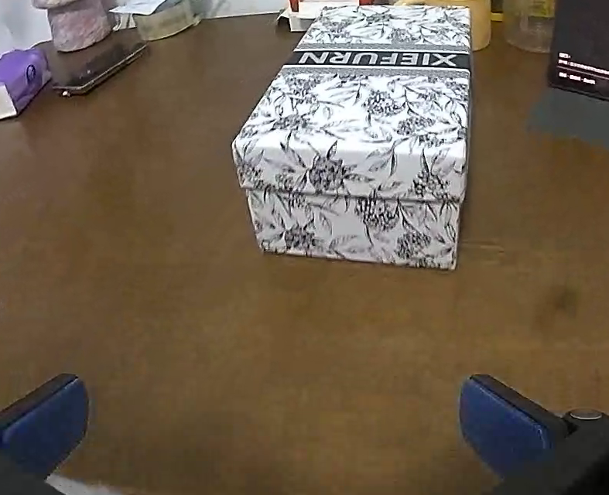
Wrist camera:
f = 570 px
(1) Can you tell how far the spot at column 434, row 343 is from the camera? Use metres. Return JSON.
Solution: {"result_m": 0.367}
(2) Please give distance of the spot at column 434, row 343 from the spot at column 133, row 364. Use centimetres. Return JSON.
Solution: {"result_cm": 20.6}
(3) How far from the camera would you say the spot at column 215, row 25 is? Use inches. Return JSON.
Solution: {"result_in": 34.4}
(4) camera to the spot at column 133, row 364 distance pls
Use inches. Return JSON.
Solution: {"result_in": 15.1}
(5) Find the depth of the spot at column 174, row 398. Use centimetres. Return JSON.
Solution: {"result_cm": 36.0}
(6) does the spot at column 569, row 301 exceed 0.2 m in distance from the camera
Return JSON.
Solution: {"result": true}
